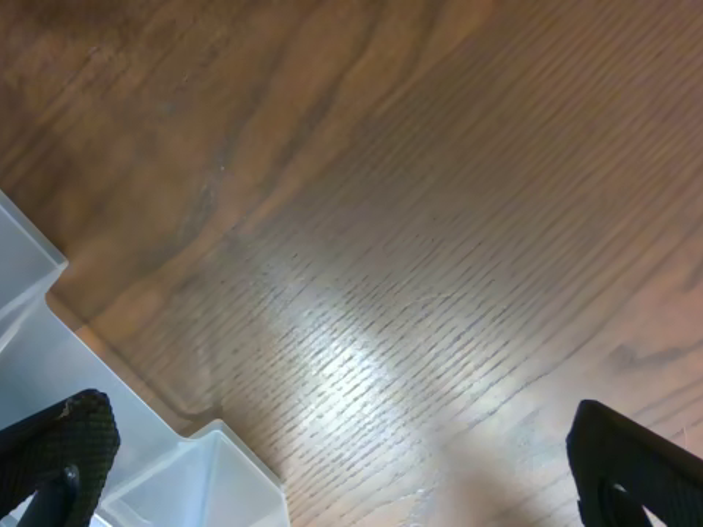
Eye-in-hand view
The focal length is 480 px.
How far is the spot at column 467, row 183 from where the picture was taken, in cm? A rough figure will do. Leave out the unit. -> 22
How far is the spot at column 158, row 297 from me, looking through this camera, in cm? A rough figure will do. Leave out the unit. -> 21
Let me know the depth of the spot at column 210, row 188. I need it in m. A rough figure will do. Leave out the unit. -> 0.20
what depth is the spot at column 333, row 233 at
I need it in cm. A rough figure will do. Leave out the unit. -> 21
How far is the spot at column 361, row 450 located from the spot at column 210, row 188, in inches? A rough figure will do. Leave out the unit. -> 6
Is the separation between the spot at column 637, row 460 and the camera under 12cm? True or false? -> true
